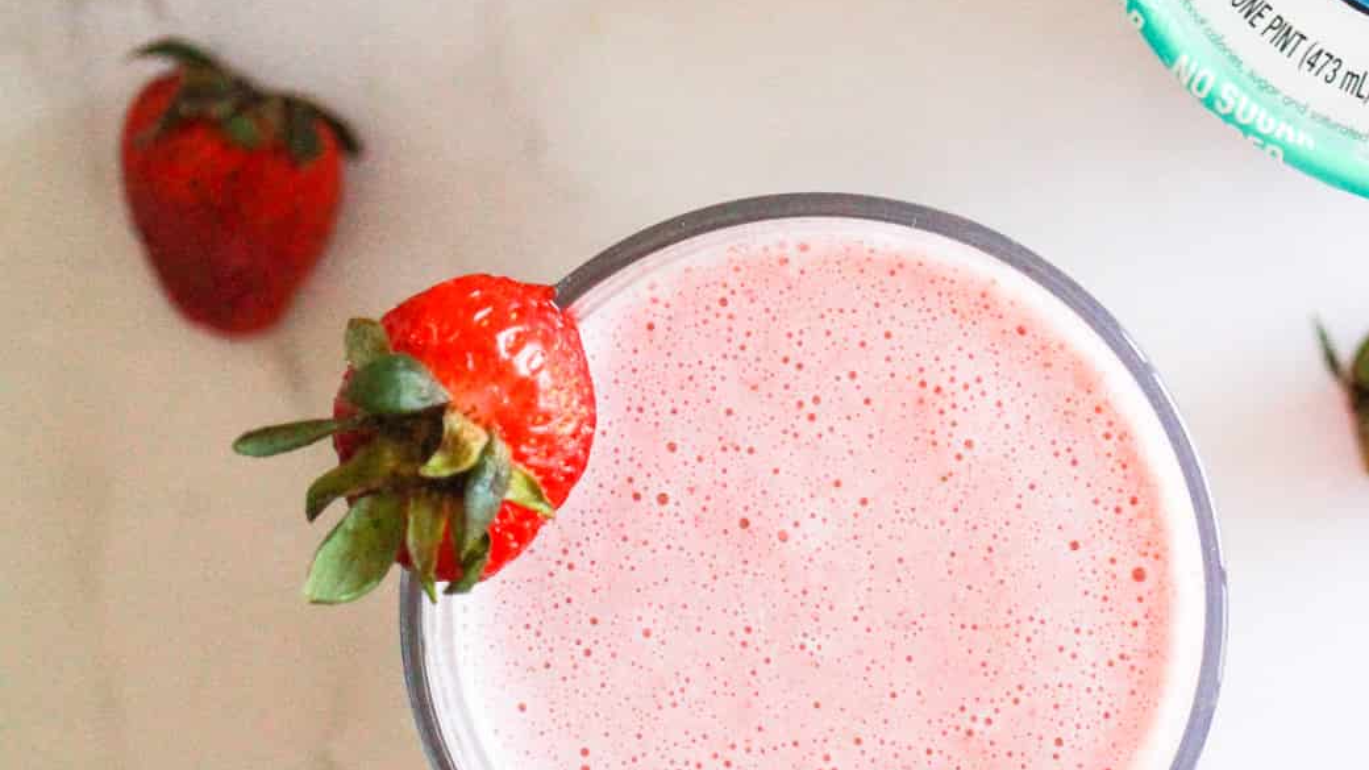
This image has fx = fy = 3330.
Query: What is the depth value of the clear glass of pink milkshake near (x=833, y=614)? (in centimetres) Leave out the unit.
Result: 34.5
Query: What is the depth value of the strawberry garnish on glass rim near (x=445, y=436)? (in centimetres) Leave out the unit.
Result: 32.2
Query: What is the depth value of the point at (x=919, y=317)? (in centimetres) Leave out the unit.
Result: 34.7
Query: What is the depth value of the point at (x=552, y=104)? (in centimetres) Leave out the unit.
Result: 38.1
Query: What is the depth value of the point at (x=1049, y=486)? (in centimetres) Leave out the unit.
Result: 34.6
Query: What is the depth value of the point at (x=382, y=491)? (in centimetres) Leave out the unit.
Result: 32.6
